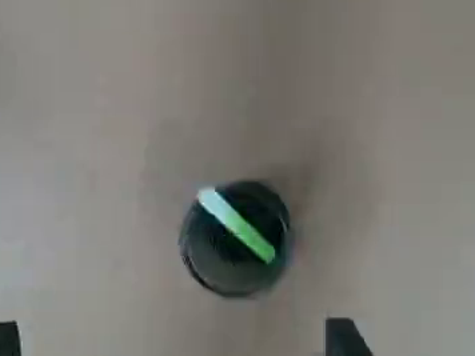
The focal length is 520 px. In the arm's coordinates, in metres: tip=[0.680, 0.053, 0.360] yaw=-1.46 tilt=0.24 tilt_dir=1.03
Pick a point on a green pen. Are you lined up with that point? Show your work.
Green pen: at (238, 224)
Spot straight below the gripper: (264, 209)
Gap right in the image ≈ -0.018 m
Gap up in the image ≈ -0.008 m
Image right, in the arm's axes = (cos(yaw), sin(yaw)) = (cos(-1.46), sin(-1.46)) = (0.111, -0.994)
Image up, in the arm's axes = (-sin(yaw), cos(yaw)) = (0.994, 0.111)
Move = gap right · image right + gap up · image up = -0.018 · (0.111, -0.994) + (-0.008) · (0.994, 0.111) = (-0.010, 0.017) m
Goal = tip + move = (0.680, 0.053) + (-0.010, 0.017) = (0.670, 0.070) m
Distance to move = √((-0.010)² + 0.017²) = 0.01972 m
Lined up (within 0.02 m)? 0.01972 < 0.02, so yes
